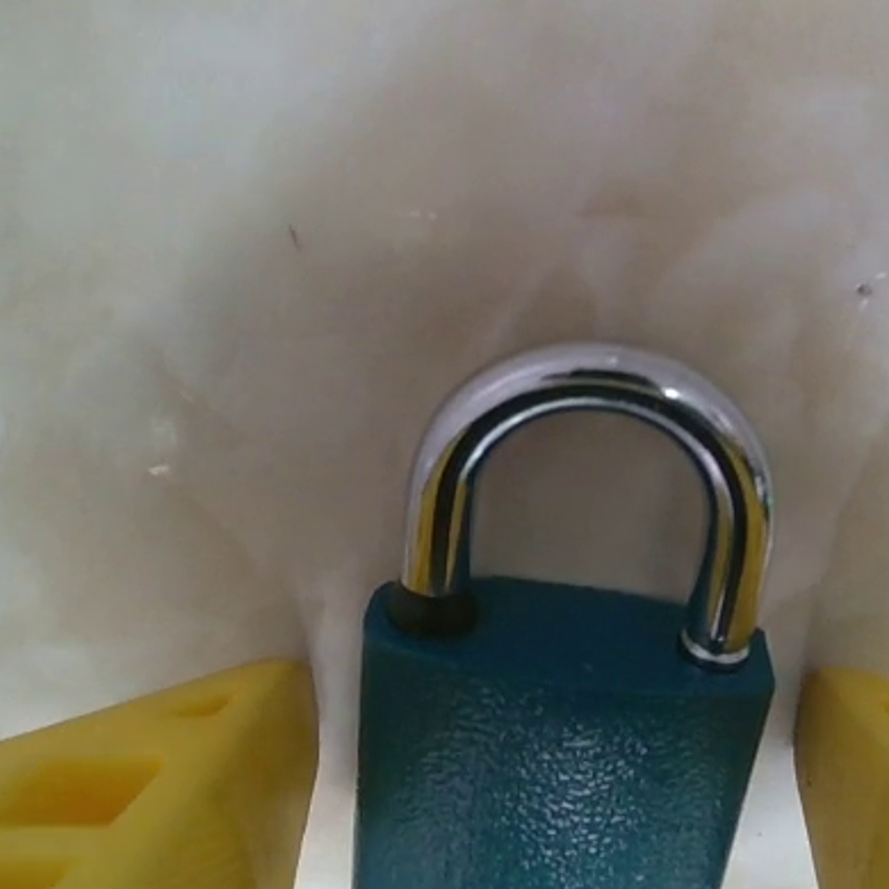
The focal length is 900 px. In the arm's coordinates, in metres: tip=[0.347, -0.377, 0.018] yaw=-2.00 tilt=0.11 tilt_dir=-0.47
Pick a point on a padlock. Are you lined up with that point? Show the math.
Padlock: at (561, 764)
Going straight down, the gripper lands at: (558, 710)
Offset right in the image ≈ 0.000 m
Offset up in the image ≈ 0.004 m
Image right, in the arm's axes = (cos(yaw), sin(yaw)) = (cos(-2.00), sin(-2.00)) = (-0.416, -0.909)
Image up, in the arm's axes = (-sin(yaw), cos(yaw)) = (0.909, -0.416)
Move = offset right * image right + offset up * image up = 0.000 * (-0.416, -0.909) + 0.004 * (0.909, -0.416) = (0.004, -0.002) m
Target = tip + move = (0.347, -0.377) + (0.004, -0.002) = (0.351, -0.379) m
Distance to move = sqrt(0.004^2 + (-0.002)^2) = 0.004 m
Lined up (within 0.02 m)? 0.004 < 0.02, so yes
